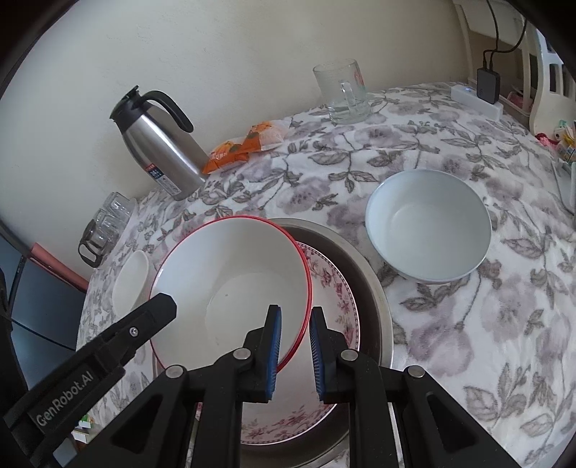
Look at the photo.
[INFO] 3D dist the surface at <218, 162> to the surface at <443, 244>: 40.1 centimeters
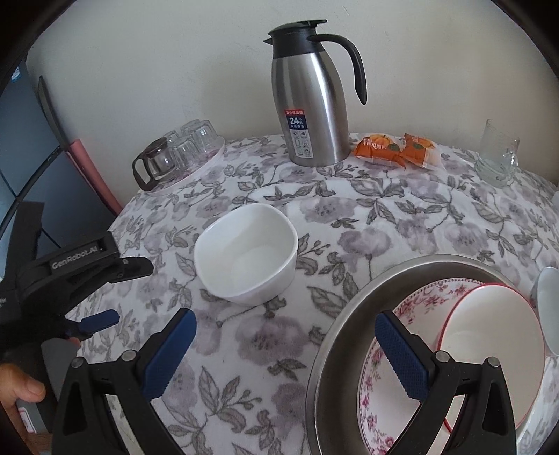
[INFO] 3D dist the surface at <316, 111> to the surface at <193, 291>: 33.0 centimeters
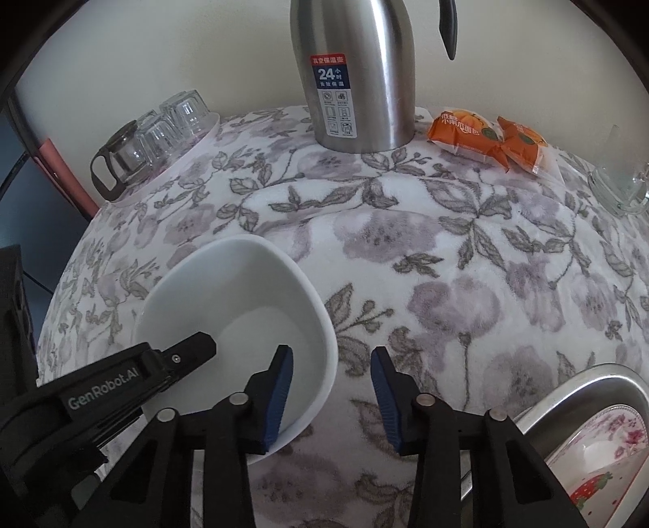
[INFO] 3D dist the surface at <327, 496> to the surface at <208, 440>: 10.3 centimeters
